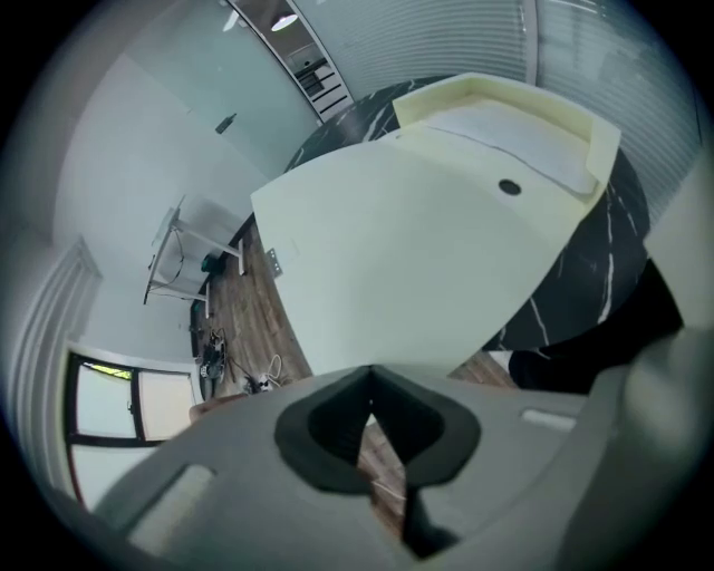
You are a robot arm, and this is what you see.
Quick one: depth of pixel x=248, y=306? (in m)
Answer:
Depth: 1.47 m.
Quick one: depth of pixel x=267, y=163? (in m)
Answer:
Depth: 1.45 m.
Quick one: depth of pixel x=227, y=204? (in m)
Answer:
Depth: 1.56 m.
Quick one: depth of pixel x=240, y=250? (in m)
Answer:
Depth: 1.72 m.
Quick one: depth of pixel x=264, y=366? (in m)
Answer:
Depth: 1.19 m.
